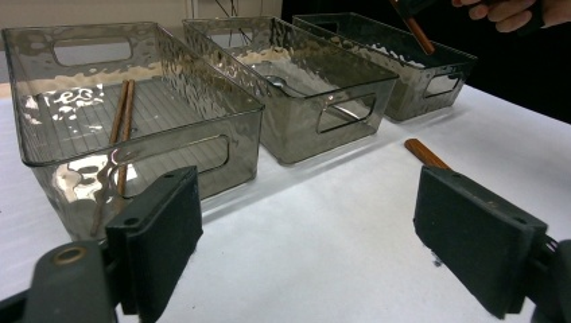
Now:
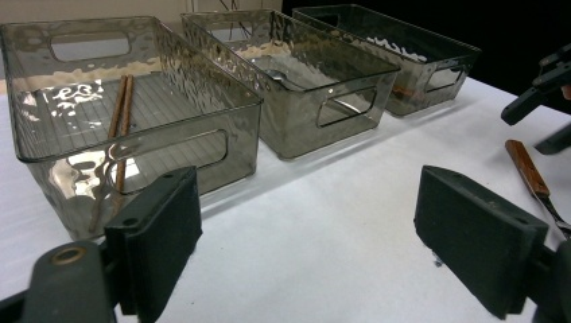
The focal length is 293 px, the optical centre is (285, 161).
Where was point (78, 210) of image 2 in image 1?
[80, 214]
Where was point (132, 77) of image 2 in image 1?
[134, 82]
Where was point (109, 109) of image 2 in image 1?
[111, 113]
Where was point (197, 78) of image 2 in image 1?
[198, 84]
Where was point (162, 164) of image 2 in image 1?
[163, 169]
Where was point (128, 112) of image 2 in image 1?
[130, 116]
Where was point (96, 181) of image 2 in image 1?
[98, 185]
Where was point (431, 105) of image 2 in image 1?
[429, 111]
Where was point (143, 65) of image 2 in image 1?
[144, 70]
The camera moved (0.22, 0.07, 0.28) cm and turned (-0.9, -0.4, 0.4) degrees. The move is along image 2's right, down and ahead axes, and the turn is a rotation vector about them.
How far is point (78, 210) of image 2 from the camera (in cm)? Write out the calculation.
Same point in image 1: (80, 214)
Lens distortion: small
Corrected for the turn = (80, 214) rotated by (0.9, 0.4, -0.4) degrees = (84, 210)
Disparity in x = 84 - 78 = 6 px, too small to triangulate
Depth by eye ≈ 18.2 cm
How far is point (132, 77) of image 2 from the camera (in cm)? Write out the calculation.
Same point in image 1: (134, 82)
Lens distortion: small
Corrected for the turn = (134, 82) rotated by (0.9, 0.4, -0.4) degrees = (135, 78)
Disparity in x = 135 - 132 = 3 px, too small to triangulate
Depth by eye ≈ 38.4 cm
